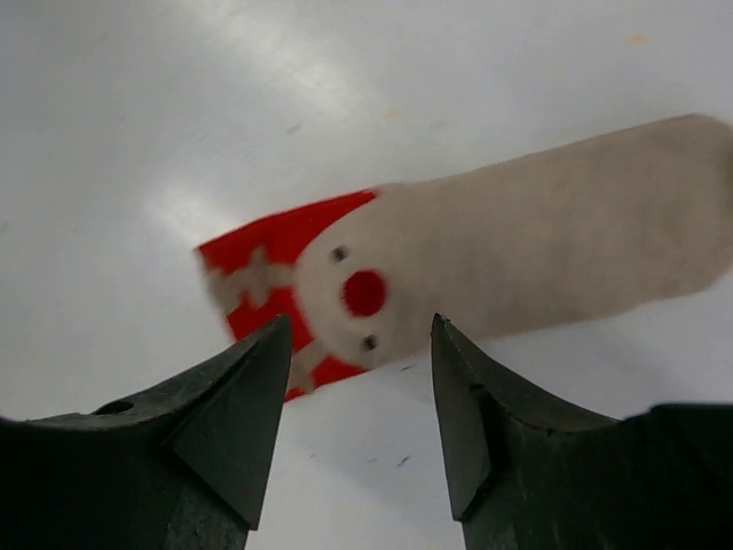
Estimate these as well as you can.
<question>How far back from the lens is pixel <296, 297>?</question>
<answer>0.214 m.</answer>
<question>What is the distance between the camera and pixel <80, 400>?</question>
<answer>0.226 m.</answer>
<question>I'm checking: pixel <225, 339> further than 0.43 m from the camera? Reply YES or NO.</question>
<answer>NO.</answer>
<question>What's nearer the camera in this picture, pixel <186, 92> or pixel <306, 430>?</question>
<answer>Pixel <186, 92>.</answer>
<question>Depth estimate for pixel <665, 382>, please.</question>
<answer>0.223 m.</answer>
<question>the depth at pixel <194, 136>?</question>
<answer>0.200 m.</answer>
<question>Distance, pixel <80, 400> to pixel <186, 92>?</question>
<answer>0.161 m.</answer>
